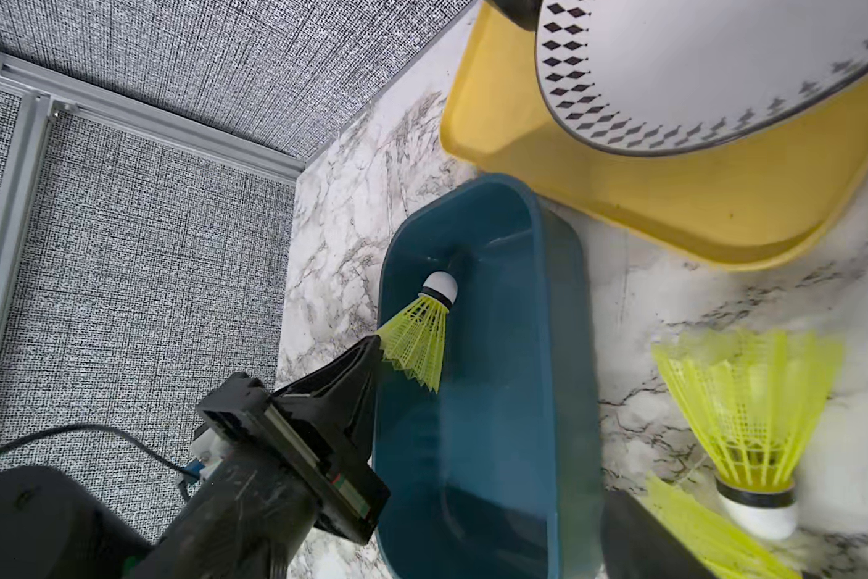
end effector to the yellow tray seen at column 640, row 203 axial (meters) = 0.178
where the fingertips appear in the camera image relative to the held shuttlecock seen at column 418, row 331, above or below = below
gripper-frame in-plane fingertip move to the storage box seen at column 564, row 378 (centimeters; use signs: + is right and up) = (+7.6, -4.8)
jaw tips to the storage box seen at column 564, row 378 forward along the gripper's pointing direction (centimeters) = 11.2
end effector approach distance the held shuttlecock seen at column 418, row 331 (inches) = 7.5
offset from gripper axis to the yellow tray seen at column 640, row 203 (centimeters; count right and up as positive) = (+13.1, +2.0)
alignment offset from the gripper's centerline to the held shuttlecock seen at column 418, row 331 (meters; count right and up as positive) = (-0.001, -0.071)
